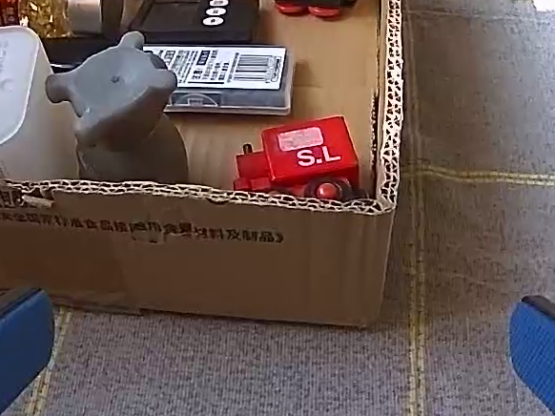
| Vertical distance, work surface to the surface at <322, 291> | 3 cm |
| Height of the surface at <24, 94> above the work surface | 9 cm |
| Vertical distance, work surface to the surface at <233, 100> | 3 cm |
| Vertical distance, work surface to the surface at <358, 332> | 0 cm |
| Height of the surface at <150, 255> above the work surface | 5 cm |
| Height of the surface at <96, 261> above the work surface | 4 cm |
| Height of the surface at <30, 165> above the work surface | 8 cm |
